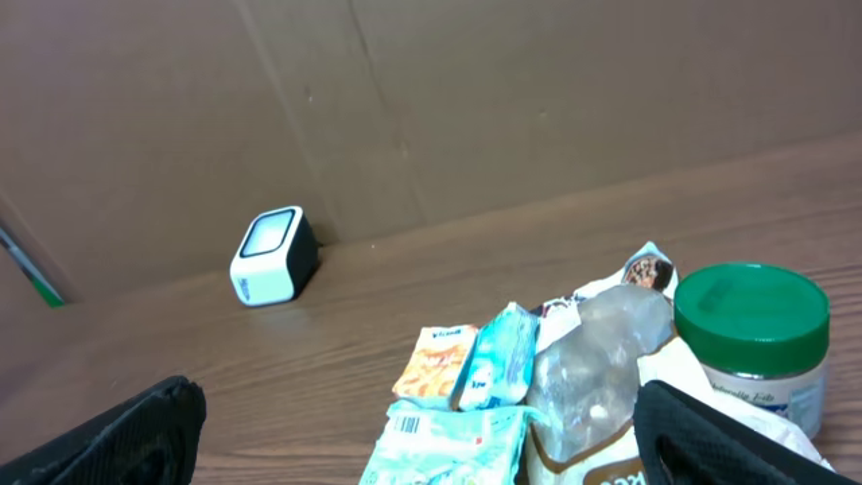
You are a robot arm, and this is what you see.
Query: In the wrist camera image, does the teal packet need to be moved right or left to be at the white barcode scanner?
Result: Left.
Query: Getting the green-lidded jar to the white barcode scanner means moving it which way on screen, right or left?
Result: Left.
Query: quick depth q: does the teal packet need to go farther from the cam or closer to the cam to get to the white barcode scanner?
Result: Farther.
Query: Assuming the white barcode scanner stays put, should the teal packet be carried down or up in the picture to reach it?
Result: Up.
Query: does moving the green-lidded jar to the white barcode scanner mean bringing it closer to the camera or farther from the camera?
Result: Farther.
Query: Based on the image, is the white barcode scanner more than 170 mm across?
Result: No.
